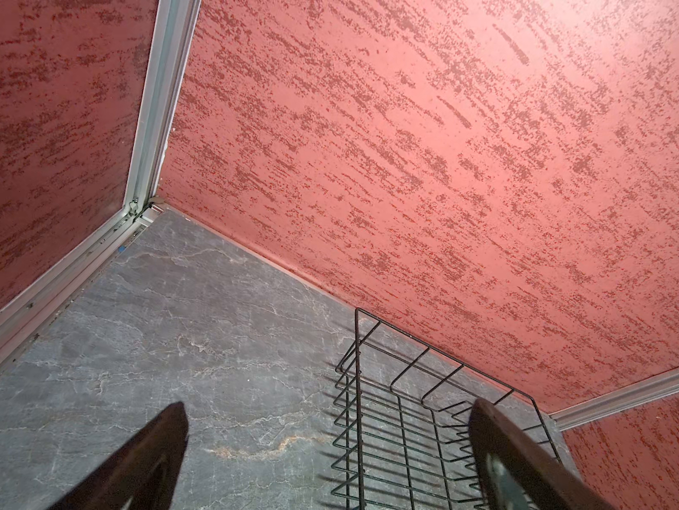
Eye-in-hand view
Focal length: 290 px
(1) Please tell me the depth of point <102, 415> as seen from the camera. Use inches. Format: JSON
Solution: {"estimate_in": 11.4}
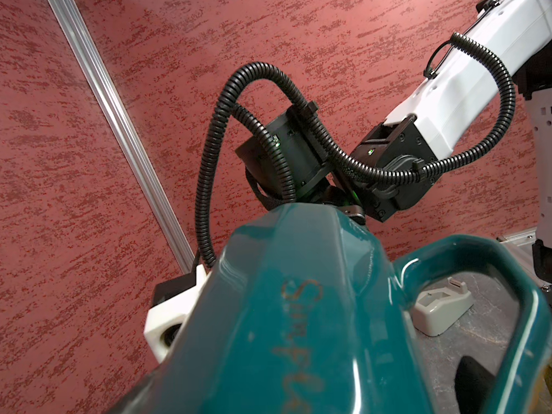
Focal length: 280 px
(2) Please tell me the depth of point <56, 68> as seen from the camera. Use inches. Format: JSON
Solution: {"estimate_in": 25.7}
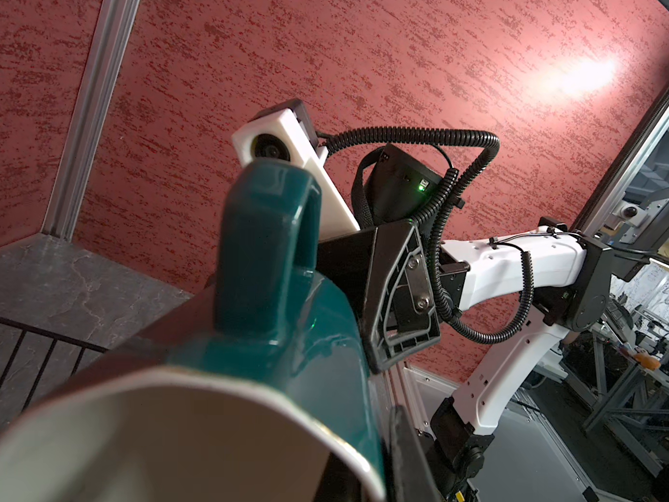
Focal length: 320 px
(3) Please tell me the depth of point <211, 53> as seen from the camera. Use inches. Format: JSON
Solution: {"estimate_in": 24.4}
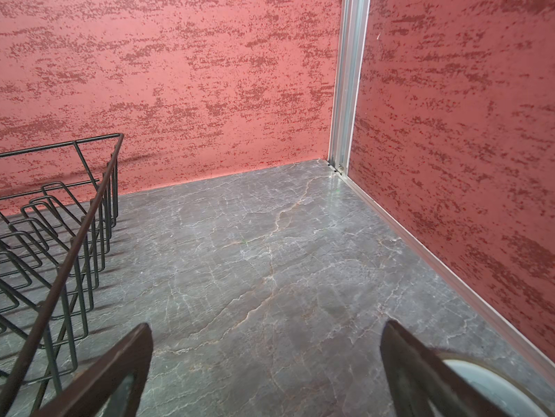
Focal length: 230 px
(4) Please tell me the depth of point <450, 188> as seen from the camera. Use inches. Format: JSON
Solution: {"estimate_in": 12.0}
